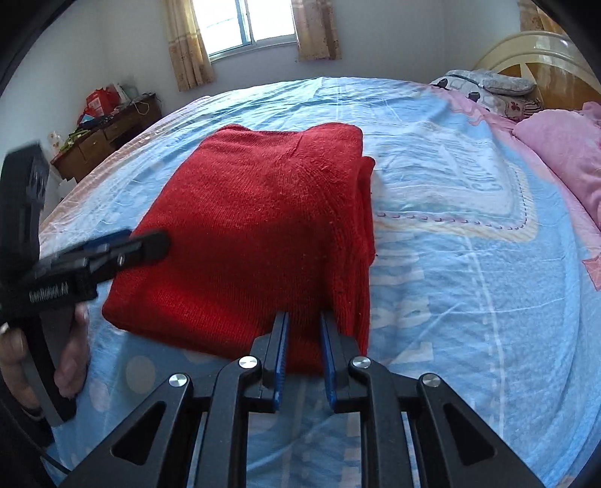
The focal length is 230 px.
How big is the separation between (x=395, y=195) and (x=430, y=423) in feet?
0.67

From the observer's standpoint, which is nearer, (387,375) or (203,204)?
(387,375)

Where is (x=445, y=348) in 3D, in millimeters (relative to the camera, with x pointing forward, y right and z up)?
(107, 82, -52)

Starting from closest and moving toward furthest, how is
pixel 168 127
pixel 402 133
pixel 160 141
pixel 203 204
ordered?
pixel 203 204 < pixel 402 133 < pixel 160 141 < pixel 168 127

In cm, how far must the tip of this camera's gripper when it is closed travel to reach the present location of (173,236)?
9.8

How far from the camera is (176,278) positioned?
12.8 centimetres

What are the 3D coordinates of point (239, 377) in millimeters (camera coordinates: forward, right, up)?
(66, -20, -39)

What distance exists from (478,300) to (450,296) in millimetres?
23

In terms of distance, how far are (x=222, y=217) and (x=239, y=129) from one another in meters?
0.20

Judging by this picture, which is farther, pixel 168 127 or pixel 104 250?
pixel 168 127

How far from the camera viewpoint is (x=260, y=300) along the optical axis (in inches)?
4.73

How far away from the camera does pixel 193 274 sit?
127 mm

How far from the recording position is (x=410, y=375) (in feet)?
0.34

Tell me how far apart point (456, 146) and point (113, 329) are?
0.48 m

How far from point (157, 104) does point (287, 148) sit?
259.5 centimetres

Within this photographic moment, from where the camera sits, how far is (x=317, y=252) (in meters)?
0.12

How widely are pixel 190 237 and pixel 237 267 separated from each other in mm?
39

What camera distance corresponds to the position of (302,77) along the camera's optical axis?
1.51 metres

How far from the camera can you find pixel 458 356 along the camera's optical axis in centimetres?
10.2

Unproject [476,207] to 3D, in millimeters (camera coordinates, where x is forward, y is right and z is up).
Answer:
(179, 174, 51)

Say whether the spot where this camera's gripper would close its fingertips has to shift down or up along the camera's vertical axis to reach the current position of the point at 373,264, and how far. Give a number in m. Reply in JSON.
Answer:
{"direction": "up", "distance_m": 0.032}

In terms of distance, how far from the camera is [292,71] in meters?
1.49

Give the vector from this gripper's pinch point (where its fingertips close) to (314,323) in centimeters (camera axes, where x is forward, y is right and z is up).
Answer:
(-1.4, 0.5, 0.3)

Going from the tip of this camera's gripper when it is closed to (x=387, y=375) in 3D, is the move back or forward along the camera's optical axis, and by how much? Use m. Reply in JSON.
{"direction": "back", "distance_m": 0.062}

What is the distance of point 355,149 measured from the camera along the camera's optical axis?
0.562 feet

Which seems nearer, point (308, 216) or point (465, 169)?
point (308, 216)

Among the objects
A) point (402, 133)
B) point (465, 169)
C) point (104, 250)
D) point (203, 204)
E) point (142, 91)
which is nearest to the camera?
point (104, 250)
